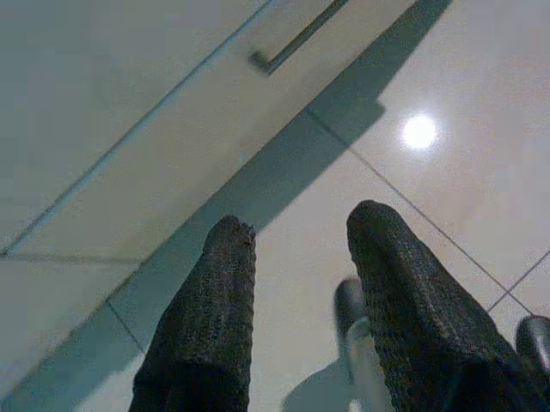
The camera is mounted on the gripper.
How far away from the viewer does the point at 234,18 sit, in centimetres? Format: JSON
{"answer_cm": 30}

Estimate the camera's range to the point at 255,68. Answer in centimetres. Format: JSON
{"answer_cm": 38}

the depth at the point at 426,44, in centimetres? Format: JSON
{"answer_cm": 71}

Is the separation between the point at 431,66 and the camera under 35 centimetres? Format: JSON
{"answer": false}

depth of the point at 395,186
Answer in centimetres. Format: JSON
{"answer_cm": 67}

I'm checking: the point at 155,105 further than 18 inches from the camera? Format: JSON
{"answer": false}

